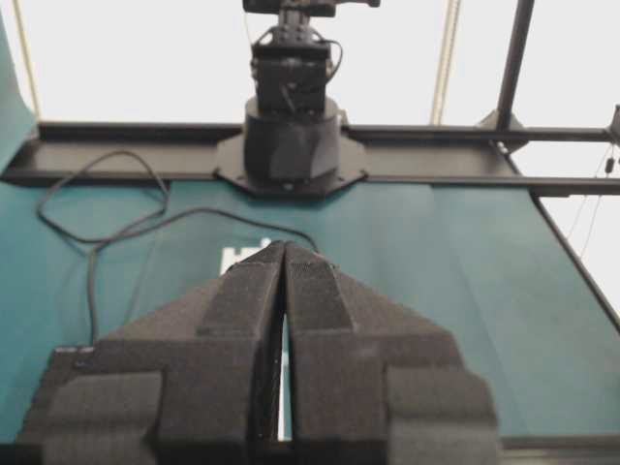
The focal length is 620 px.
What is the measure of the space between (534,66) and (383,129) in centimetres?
20.8

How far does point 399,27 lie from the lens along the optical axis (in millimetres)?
817

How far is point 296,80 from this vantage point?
58.7 centimetres

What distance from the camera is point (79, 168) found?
2.152 ft

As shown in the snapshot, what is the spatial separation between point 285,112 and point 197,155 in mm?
120

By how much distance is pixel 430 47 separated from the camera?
2.717ft

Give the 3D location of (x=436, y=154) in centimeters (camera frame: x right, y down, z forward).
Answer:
(16.2, -7.1, 68.9)

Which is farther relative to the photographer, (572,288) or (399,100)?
(399,100)

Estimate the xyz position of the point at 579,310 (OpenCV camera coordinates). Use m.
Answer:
(0.235, 0.071, 0.509)

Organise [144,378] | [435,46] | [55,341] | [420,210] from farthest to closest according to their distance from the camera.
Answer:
1. [435,46]
2. [420,210]
3. [55,341]
4. [144,378]

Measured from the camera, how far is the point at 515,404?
429 mm

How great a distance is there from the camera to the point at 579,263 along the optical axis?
562 millimetres

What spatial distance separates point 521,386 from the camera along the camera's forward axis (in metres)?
0.442

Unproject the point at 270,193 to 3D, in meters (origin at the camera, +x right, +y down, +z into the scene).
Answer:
(-0.013, -0.026, 0.605)

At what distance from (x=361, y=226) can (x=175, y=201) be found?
0.177 meters

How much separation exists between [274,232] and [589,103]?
0.438 meters

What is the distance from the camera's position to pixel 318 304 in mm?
104

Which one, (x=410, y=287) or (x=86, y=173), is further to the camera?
(x=86, y=173)

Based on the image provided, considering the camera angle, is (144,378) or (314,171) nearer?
(144,378)

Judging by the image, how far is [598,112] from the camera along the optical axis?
0.762 metres

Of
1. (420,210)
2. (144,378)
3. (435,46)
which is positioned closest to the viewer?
(144,378)

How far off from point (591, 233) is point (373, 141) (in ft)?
0.787

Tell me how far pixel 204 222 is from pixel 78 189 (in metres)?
0.146
